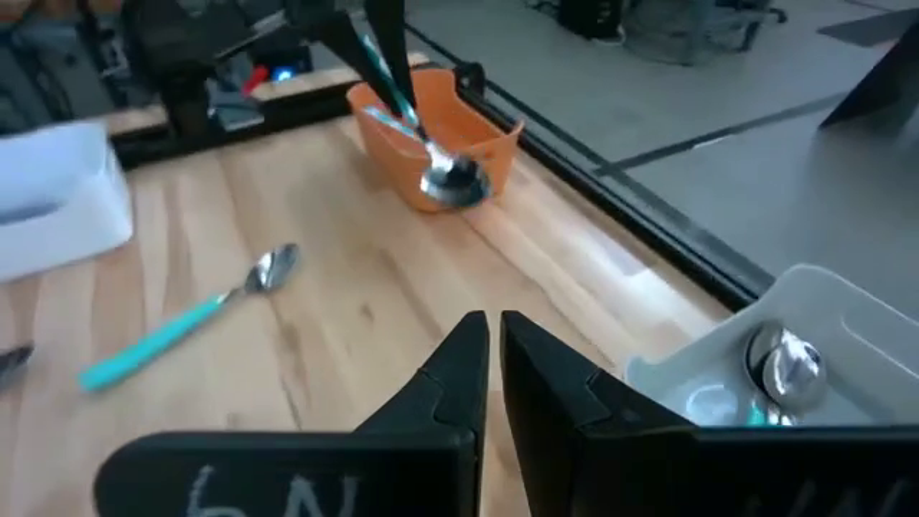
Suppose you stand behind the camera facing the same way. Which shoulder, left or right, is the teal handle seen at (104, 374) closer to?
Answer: left
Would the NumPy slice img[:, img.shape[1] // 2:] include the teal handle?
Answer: no
